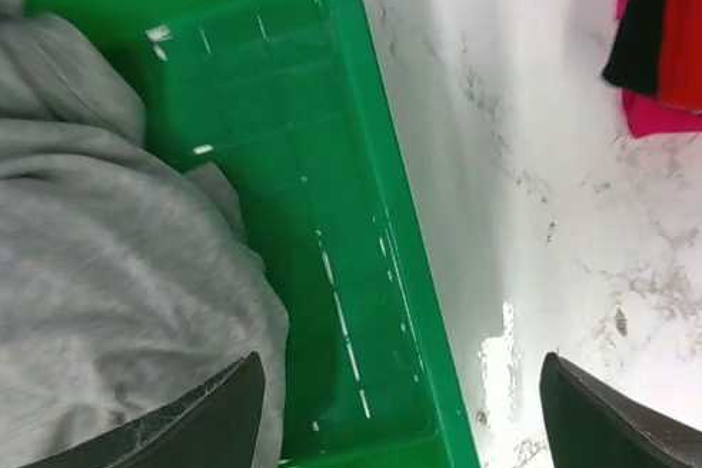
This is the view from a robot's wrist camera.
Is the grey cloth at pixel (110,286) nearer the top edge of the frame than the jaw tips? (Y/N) Y.
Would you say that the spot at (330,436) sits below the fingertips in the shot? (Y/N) Y.
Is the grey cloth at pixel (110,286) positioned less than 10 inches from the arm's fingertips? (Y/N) Y.
